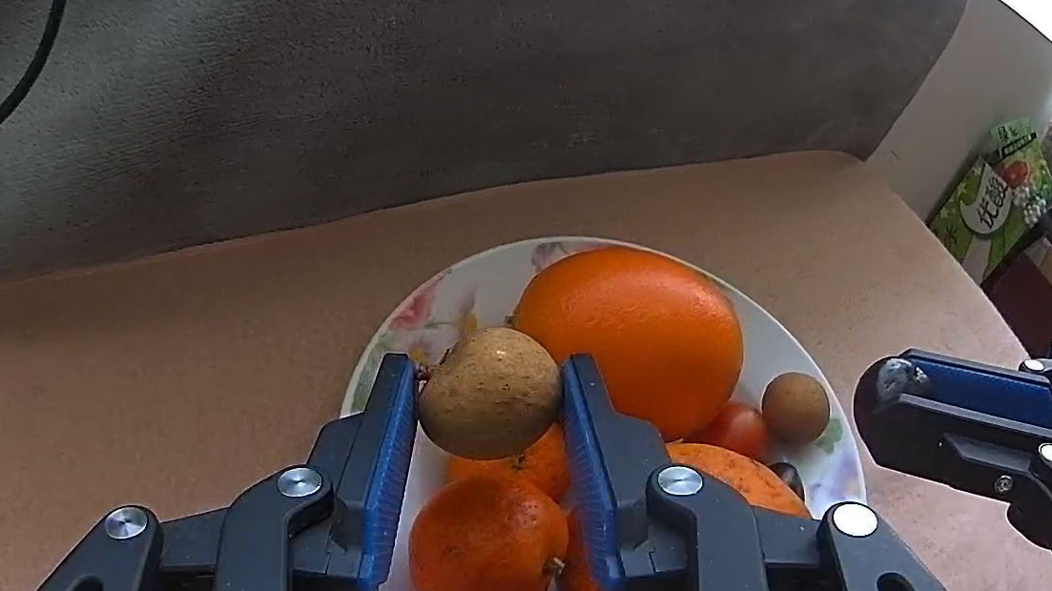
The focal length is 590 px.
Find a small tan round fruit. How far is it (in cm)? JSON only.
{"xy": [488, 392], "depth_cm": 10.8}
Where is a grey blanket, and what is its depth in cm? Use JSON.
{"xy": [405, 15], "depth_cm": 16.6}
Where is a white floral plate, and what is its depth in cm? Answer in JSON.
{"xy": [396, 335], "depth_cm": 18.0}
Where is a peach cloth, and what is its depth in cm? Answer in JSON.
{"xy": [25, 396], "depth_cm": 15.1}
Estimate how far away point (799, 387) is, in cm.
18.0
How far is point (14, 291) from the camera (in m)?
0.172
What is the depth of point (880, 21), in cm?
28.2
